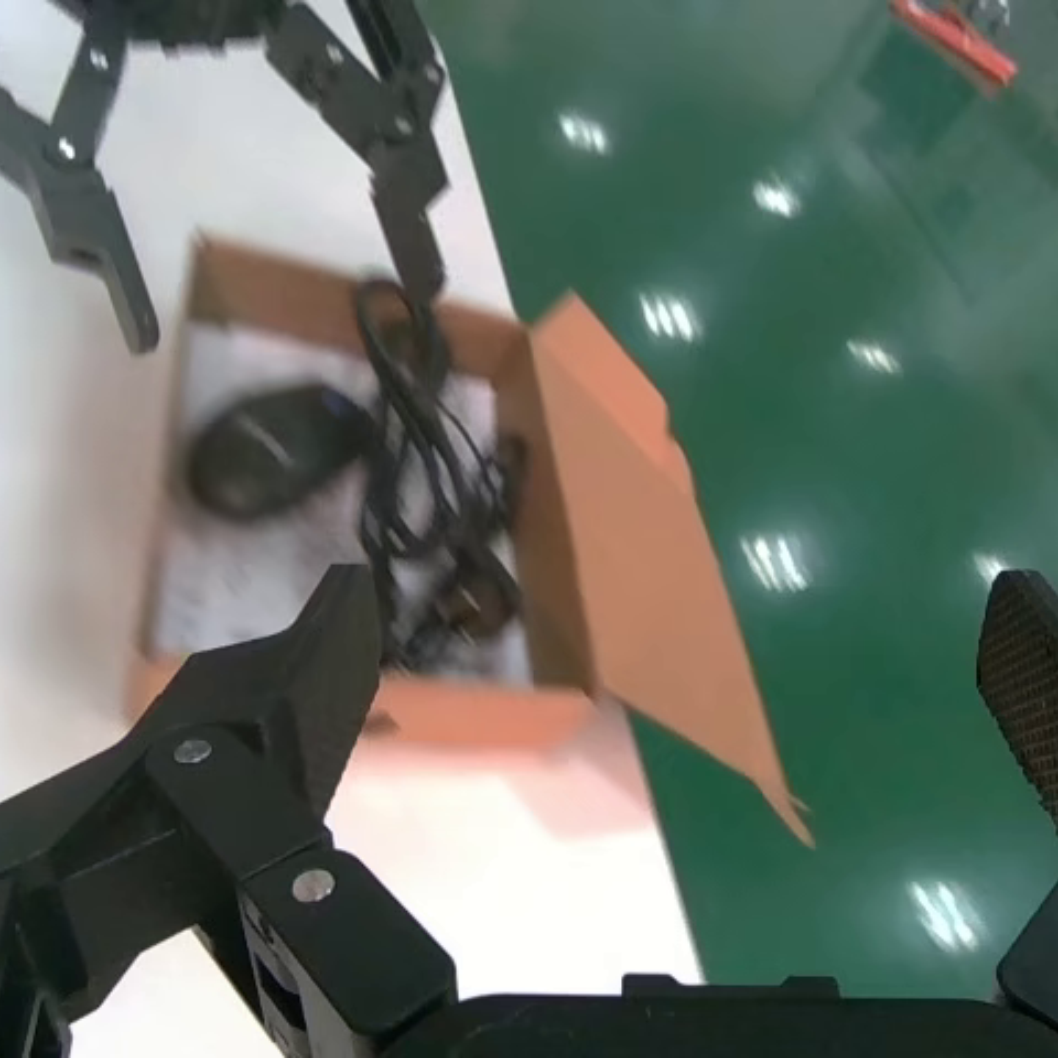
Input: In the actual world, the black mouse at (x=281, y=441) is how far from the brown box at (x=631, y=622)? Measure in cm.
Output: Roughly 17.6 cm in a straight line.
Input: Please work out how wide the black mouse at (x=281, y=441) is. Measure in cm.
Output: Something like 4.8 cm.
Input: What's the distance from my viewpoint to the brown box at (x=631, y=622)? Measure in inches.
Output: Around 17.9 in.
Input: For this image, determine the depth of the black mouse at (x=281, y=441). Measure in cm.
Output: The depth is 41.4 cm.
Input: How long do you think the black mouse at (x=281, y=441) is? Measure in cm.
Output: It's 8.4 cm long.
